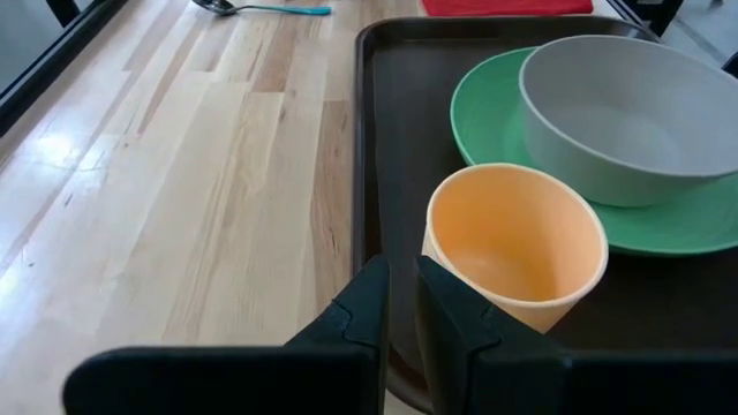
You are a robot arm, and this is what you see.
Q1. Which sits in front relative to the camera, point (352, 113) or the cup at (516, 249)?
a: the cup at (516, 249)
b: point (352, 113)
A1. a

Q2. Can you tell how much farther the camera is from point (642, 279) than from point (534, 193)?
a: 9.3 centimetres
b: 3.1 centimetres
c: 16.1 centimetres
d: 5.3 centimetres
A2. d

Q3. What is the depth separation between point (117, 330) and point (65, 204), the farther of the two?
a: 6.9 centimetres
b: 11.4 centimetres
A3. a

